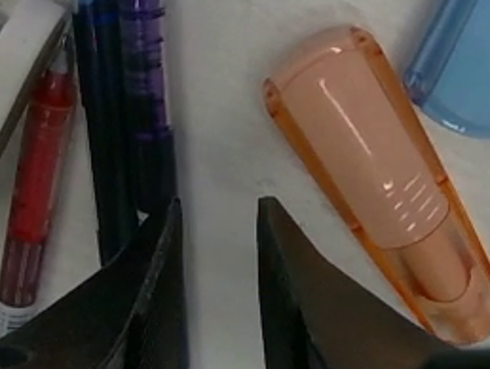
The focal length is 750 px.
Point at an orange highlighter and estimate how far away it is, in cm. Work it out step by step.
Location: (384, 183)
Edge pixels: (342, 219), (441, 163)
Size in pixels = √((441 - 342)² + (219 - 163)²) = 114 px
Actual size ≈ 2.5 cm
Distance = focal length · actual size / size in pixels = 750 · 2.5 / 114 = 16.4 cm
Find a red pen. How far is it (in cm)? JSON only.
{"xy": [38, 175], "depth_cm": 16.4}
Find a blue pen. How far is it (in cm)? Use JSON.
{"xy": [90, 21], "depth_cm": 15.2}
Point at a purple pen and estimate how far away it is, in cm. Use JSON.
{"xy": [150, 78], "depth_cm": 15.6}
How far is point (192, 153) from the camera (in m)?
0.170
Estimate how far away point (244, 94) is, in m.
0.166
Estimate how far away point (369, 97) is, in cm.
15.4
